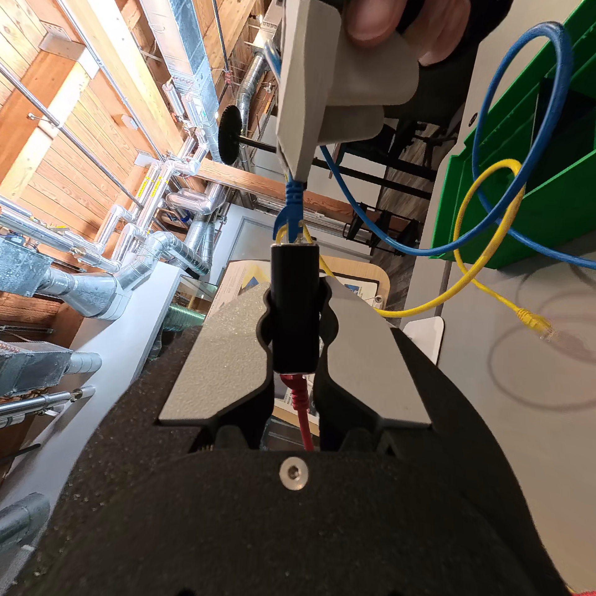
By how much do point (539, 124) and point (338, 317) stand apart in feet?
1.306

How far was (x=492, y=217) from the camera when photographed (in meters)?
0.122

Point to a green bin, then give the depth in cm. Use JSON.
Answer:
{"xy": [548, 193], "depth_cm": 23.7}

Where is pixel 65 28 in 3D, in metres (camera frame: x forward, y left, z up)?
(1.866, 1.739, 2.014)

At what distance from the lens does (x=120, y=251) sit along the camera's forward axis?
250.0 centimetres

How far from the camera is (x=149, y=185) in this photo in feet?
9.456

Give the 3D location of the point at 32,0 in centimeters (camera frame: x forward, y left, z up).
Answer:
(174.0, 185.0, 206.9)

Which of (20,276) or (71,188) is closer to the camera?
(20,276)

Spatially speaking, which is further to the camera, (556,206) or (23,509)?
(23,509)

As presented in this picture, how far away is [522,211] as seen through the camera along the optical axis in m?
0.266

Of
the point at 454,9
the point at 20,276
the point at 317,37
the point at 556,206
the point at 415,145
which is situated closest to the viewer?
the point at 317,37

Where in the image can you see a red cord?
(301, 409)

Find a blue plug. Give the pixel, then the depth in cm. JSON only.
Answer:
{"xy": [291, 213], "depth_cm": 11.6}

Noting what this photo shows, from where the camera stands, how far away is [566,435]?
23.7 centimetres

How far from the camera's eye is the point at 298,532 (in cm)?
4.2

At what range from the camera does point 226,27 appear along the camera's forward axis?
3.586 m

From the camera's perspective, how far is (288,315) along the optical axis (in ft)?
0.361

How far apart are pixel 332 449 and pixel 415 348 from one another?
0.113 metres

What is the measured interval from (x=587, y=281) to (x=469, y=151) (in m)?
0.287

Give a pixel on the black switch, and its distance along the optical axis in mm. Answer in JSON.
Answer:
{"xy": [294, 309], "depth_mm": 109}

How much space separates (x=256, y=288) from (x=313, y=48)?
0.303 feet
